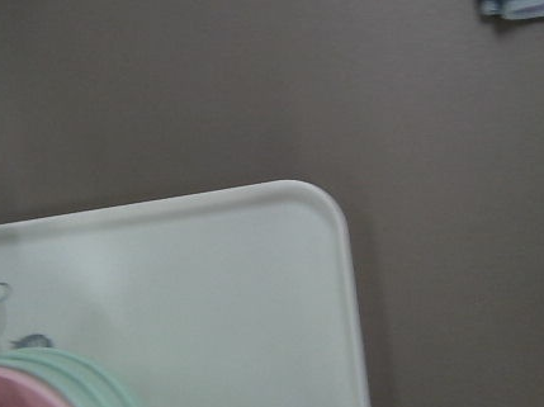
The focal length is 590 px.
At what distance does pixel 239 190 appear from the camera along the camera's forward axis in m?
0.358

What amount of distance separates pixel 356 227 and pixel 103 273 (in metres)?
0.160

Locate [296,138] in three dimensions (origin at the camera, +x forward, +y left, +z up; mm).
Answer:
(362, -15, 40)

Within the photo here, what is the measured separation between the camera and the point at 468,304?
1.100 feet

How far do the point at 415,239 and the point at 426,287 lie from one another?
1.11 inches

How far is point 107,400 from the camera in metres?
0.307

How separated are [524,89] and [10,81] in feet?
1.088

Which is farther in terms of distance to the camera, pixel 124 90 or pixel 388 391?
pixel 124 90

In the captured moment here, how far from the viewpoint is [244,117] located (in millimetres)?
368

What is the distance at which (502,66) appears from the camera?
1.151 ft

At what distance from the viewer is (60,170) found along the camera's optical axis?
1.249ft

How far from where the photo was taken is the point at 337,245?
34.7 cm

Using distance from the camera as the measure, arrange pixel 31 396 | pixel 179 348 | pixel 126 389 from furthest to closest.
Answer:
pixel 179 348 → pixel 126 389 → pixel 31 396

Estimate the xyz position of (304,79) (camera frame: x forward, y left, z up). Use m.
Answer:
(0.367, -0.021, 0.078)

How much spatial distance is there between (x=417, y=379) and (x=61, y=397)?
0.191m

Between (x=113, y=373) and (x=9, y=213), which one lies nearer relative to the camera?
(x=113, y=373)

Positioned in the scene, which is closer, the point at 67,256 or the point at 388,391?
the point at 388,391

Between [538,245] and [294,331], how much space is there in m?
0.146

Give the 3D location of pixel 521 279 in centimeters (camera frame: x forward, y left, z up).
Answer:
(33.3, -14.0, -4.2)

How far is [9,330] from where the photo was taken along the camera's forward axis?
369mm

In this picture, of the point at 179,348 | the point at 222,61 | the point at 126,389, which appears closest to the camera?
the point at 126,389

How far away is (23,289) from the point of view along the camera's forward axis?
14.61 inches

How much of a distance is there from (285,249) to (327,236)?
2.6cm
